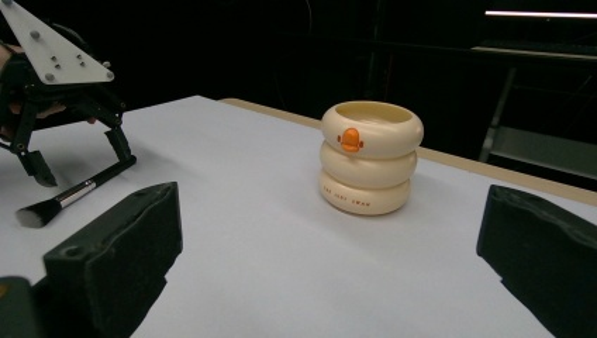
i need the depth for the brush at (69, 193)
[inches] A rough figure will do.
Depth: 13 inches.
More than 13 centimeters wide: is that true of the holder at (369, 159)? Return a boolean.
false
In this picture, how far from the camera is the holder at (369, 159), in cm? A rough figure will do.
It's 28 centimeters away.
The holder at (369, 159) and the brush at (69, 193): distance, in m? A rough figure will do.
About 0.31 meters.
